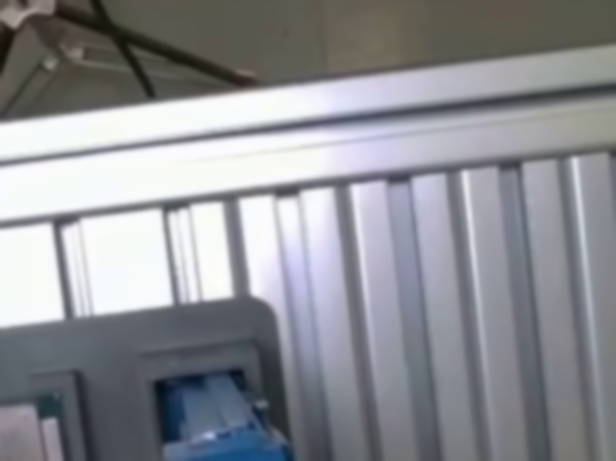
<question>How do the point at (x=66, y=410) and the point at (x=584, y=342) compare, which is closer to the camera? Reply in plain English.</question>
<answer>The point at (x=66, y=410).</answer>
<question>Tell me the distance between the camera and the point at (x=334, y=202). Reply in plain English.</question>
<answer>I'd say 29.4cm.</answer>
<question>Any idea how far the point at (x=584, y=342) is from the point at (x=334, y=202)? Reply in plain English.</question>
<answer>My estimate is 10.4cm.</answer>
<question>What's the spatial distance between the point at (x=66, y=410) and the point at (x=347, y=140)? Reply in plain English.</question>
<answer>Best guess: 13.6cm.</answer>
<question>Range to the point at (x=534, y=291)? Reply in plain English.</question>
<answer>Roughly 30.2cm from the viewpoint.</answer>
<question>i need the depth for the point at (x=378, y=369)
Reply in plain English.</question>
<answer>I'd say 29.3cm.</answer>
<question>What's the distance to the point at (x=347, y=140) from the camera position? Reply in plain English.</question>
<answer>It's roughly 29.6cm from the lens.</answer>
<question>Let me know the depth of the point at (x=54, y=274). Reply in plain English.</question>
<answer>About 27.9cm from the camera.</answer>
